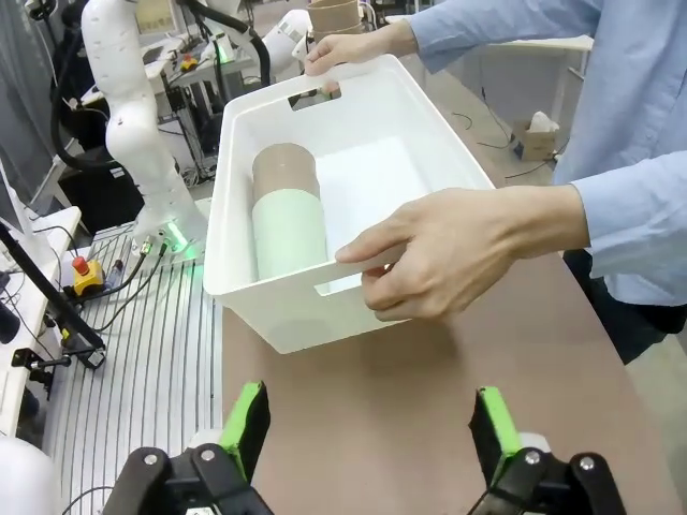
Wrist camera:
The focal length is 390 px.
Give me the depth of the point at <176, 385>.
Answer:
692 millimeters.
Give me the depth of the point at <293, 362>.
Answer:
555 millimeters.
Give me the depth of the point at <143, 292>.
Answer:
853 millimeters.
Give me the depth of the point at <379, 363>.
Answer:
537 millimeters.
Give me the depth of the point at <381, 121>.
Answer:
602 millimeters.
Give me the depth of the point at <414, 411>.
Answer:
484 millimeters.
